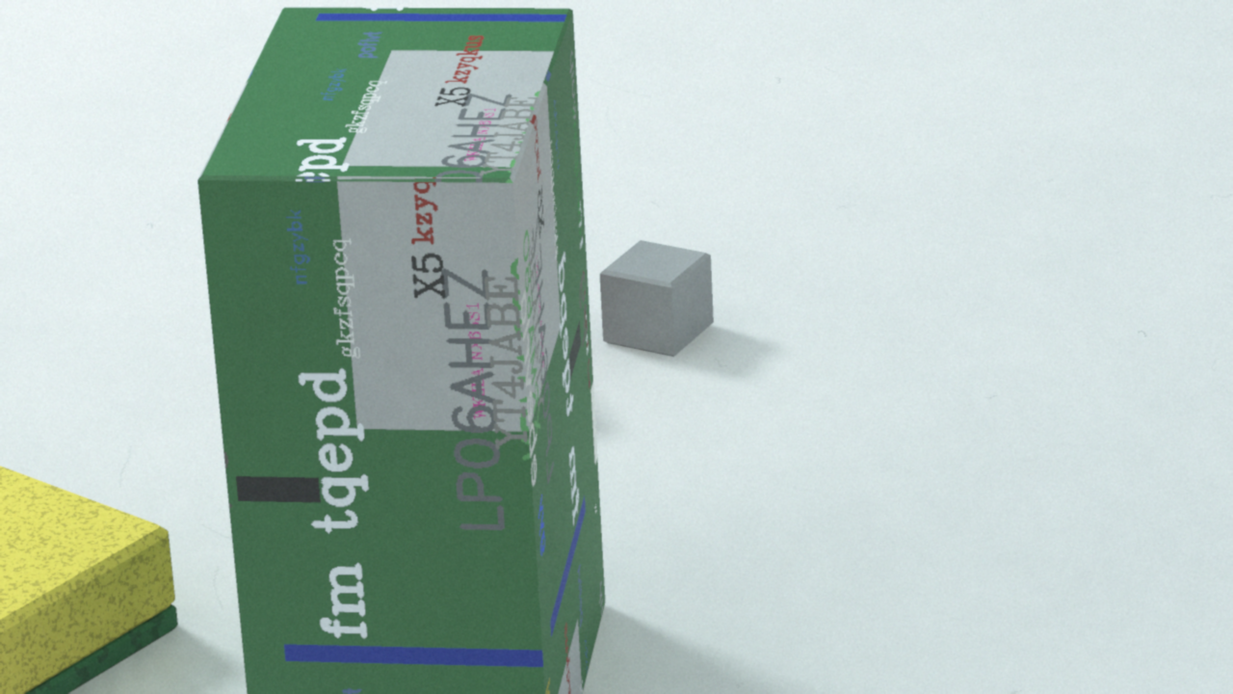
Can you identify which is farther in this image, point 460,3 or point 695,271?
point 460,3

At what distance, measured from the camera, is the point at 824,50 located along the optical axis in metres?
1.376

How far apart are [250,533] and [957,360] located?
0.901ft

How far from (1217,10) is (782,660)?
1.351 ft

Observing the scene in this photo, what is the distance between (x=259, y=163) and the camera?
939 mm

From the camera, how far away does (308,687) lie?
98.7 cm

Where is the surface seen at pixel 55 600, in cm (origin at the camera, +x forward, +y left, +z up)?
(103.8, 13.0, -5.8)

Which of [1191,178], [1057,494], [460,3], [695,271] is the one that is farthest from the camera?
[460,3]

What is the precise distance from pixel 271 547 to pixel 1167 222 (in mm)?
372

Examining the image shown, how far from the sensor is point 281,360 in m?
0.951

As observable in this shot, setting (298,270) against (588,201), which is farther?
(588,201)

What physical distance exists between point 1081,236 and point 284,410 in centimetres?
35.7

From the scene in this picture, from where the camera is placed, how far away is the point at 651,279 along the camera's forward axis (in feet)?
3.893

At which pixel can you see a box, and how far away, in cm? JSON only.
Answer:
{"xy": [407, 355], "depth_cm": 94.7}

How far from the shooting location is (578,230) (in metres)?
1.022

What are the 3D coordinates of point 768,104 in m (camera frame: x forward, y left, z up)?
(1.341, -0.045, 0.072)

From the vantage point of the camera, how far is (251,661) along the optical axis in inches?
38.80

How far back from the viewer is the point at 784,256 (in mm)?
1246
